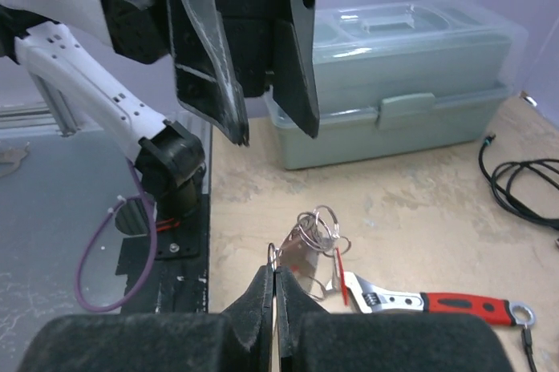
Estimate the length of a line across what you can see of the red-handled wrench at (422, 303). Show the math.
Actual span: about 22.2 cm
Edge pixels: (350, 291), (533, 323)
Span in the image = sqrt((533 - 350)^2 + (323 - 291)^2) = 186 px
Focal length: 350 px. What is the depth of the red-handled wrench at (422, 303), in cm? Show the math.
Depth = focal length * actual span / span in the image = 350 * 22.2 / 186 = 41.8 cm
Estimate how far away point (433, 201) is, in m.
0.574
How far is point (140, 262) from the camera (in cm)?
49.9
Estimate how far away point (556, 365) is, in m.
0.393
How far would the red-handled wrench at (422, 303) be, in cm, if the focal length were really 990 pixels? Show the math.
Depth = focal length * actual span / span in the image = 990 * 22.2 / 186 = 118.2 cm
